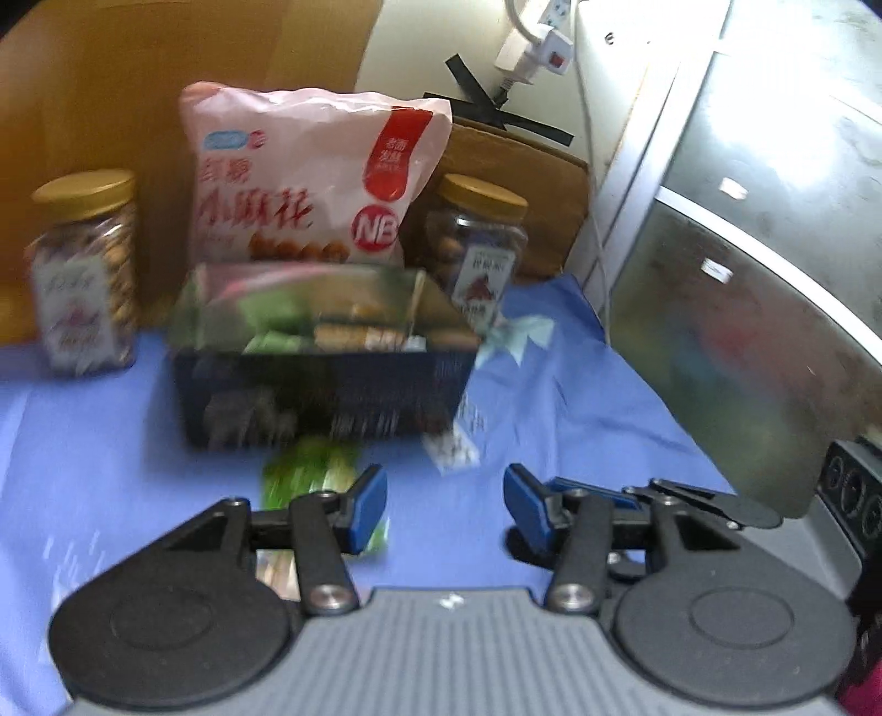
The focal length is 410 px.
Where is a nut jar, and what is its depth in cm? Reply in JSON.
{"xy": [476, 237], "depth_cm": 37.1}
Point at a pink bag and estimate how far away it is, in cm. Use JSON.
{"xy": [304, 175], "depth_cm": 28.1}
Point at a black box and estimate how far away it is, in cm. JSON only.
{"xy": [240, 396], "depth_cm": 22.3}
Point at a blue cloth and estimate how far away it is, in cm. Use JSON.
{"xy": [592, 431], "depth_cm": 37.6}
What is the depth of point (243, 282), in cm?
29.5
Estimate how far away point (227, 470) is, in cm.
23.0
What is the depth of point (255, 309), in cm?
31.3
